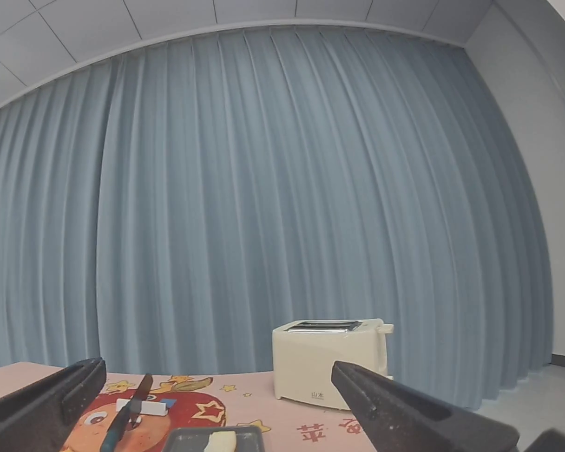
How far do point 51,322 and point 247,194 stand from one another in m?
1.423

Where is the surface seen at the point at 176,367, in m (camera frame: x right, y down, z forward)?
(-0.501, 0.712, 1.009)

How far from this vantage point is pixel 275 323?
3.748ft

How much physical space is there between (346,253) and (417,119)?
1.057 metres

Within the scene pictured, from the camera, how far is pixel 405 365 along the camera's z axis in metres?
1.176

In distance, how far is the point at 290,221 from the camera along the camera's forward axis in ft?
4.151

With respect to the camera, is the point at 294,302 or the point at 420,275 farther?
the point at 420,275

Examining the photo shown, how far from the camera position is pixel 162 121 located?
130.6cm

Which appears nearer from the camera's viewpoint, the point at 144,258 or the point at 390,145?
the point at 144,258

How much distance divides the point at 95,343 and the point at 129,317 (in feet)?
0.905

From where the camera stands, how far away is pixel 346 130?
56.51 inches

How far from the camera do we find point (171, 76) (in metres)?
1.419

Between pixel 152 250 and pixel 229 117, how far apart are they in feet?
2.917

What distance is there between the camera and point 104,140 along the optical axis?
1.241 m

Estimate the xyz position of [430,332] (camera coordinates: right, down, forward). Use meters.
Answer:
(0.845, 0.561, 1.229)

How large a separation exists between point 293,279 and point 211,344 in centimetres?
51.6

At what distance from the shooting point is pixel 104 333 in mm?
959

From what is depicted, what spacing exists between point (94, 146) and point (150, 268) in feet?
2.956

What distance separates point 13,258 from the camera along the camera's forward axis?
3.232 ft

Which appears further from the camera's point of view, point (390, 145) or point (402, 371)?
point (390, 145)

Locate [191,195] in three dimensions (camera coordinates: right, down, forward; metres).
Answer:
(-0.476, -0.170, 1.228)
